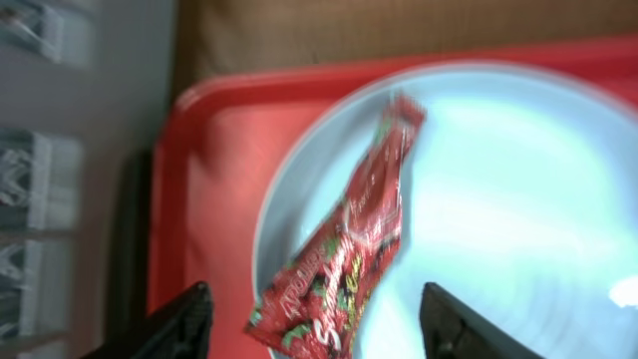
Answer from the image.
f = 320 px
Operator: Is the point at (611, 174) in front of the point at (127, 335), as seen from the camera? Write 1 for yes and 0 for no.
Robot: 0
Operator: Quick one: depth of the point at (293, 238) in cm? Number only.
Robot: 17.3
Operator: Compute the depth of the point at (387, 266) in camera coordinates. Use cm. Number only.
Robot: 15.9
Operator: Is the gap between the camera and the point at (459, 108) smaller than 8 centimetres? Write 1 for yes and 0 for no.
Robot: 0
